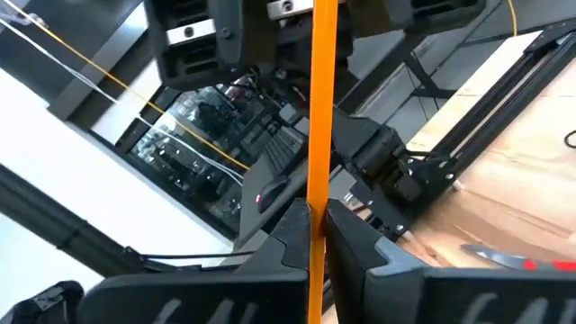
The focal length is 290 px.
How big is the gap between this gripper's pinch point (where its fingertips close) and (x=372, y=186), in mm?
355

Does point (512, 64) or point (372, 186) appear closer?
point (372, 186)

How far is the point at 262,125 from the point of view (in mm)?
3258

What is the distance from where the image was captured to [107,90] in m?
2.897

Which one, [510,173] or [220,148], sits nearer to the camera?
[510,173]

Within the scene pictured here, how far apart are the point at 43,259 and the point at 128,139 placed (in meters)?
1.303

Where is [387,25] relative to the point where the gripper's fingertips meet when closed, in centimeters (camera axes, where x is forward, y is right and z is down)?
(6.3, 4.5, -9.9)

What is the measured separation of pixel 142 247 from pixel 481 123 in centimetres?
331.5

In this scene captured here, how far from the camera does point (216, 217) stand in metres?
3.497

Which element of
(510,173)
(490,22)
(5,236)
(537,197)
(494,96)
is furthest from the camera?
(490,22)

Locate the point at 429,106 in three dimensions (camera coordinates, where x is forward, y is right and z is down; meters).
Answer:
(2.438, 1.144, -0.465)

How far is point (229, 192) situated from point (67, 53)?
205.9 centimetres

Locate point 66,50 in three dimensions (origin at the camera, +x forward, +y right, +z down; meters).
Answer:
(2.647, -2.079, -1.019)

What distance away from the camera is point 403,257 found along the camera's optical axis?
0.064 metres

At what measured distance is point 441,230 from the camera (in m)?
0.407

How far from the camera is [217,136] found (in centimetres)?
325.5

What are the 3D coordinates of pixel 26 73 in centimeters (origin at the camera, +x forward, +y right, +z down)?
(271.0, -249.7, -83.2)

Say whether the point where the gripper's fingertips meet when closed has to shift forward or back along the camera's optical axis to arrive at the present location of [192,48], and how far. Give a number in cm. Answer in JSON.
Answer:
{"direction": "forward", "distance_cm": 6.3}

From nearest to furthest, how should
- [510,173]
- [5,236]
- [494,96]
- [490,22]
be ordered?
[510,173] < [494,96] < [5,236] < [490,22]

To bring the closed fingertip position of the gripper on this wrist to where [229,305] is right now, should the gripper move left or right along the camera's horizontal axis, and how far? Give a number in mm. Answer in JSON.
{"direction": "left", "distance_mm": 19}

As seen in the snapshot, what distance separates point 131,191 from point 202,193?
0.729 meters

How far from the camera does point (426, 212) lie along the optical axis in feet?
1.485

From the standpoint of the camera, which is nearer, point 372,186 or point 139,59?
point 372,186

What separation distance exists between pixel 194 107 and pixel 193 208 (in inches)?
45.42

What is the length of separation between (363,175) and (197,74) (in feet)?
1.000

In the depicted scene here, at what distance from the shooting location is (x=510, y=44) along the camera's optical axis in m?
0.587

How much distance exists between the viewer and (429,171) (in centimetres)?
46.3
